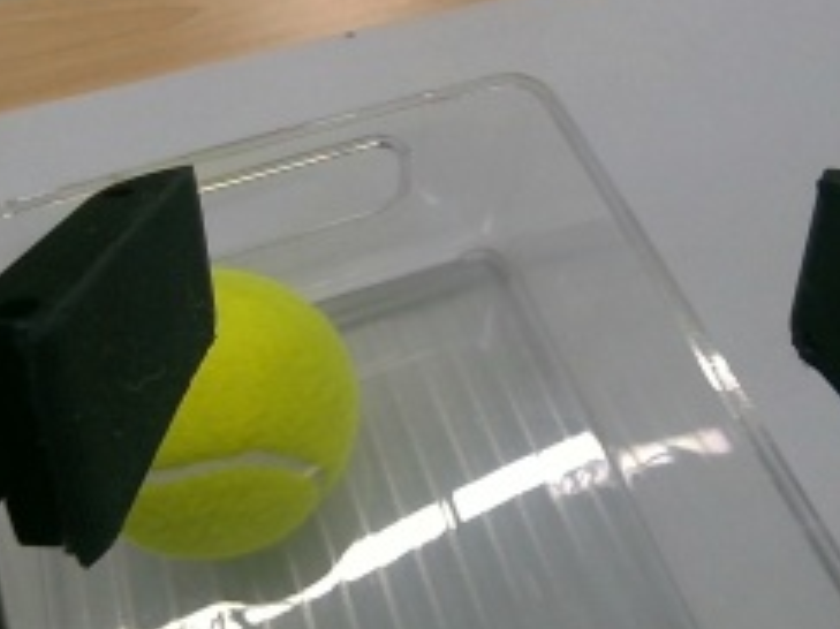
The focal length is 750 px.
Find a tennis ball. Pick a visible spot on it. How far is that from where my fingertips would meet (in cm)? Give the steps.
Where the fingertips would meet: at (489, 244), depth ~ 10.8 cm
Tennis ball: at (250, 461), depth ~ 15.5 cm
Forward = object depth - fingertip depth = 15.5 - 10.8 = 4.7 cm
Right of the fingertips ~ -4.7 cm
Down from the fingertips ~ 4.3 cm
Total distance = sqrt(forward**2 + right**2 + down**2) = sqrt(4.7**2 + (-4.7)**2 + 4.3**2) = 7.9 cm
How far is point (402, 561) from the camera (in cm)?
19.7
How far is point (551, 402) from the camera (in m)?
0.22
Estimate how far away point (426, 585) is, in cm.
19.4
